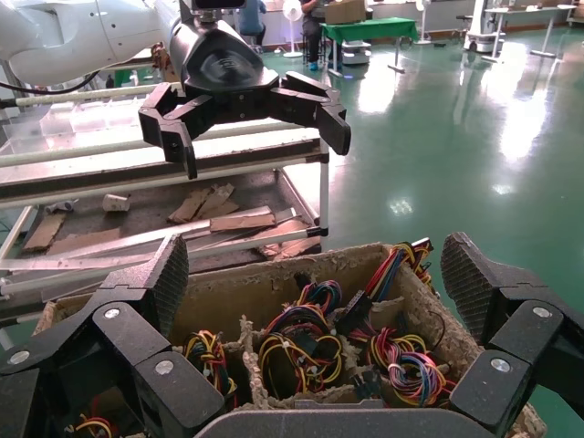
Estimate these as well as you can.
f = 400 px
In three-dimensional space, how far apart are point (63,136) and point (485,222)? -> About 219.7 centimetres apart.
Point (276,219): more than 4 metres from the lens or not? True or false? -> False.
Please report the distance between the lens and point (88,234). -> Approximately 154.2 centimetres.
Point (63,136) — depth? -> Somewhere near 134.9 centimetres.
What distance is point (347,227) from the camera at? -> I'd estimate 235.0 centimetres.
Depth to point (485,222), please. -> It's roughly 235.4 centimetres from the lens.
